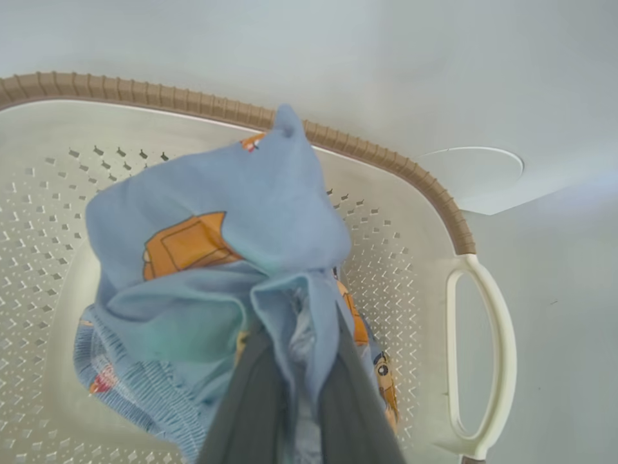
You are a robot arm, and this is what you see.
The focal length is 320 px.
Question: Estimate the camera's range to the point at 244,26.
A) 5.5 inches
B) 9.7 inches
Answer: A

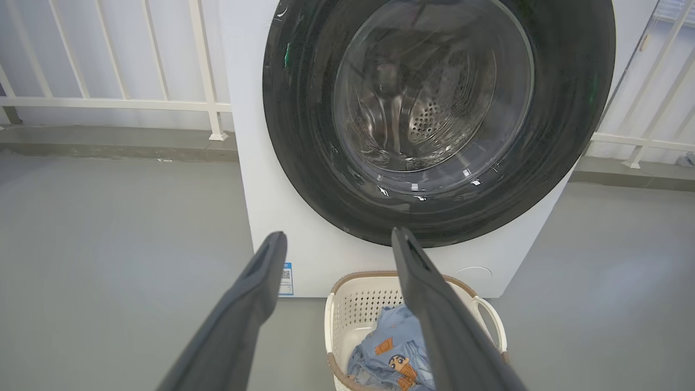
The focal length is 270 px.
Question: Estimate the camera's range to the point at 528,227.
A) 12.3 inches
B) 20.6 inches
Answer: B

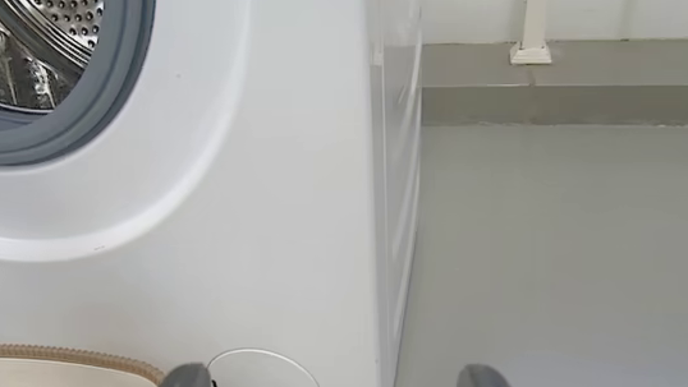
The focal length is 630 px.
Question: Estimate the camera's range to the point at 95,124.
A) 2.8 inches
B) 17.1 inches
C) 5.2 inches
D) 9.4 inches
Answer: B

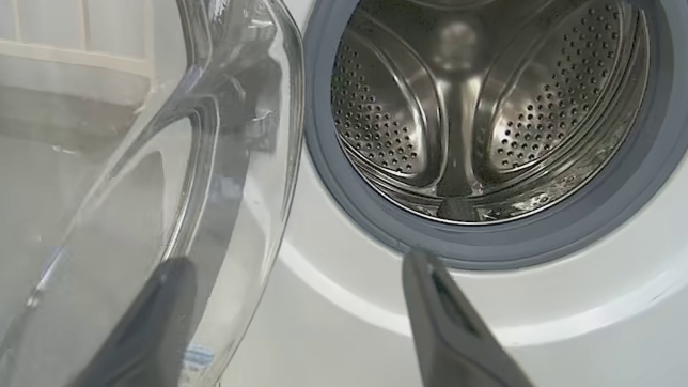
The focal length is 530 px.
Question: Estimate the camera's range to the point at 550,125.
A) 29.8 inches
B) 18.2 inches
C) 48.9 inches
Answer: A

